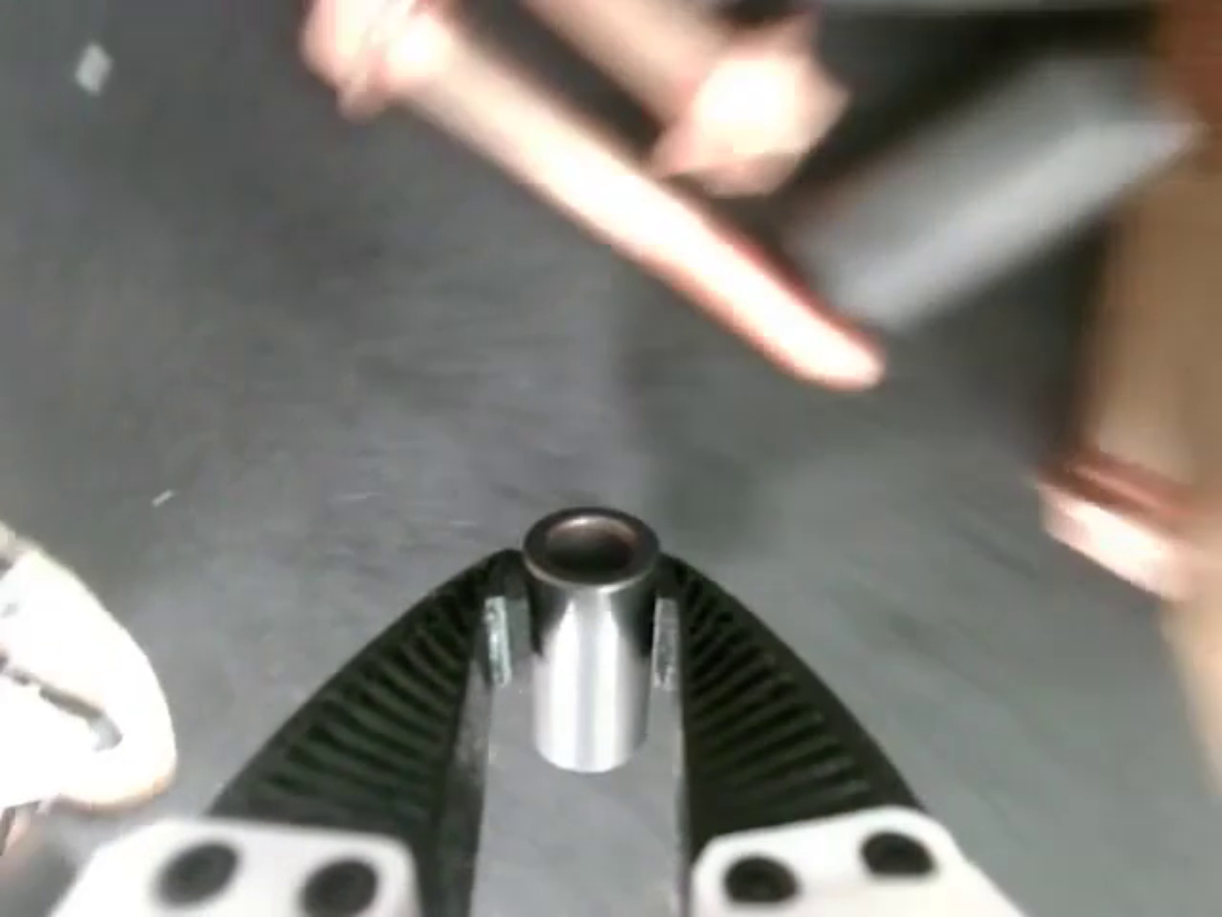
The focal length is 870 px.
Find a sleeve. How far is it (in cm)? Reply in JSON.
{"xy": [993, 155], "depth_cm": 10.4}
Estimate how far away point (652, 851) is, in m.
0.202
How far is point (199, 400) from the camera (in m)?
0.158
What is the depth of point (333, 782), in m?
0.086
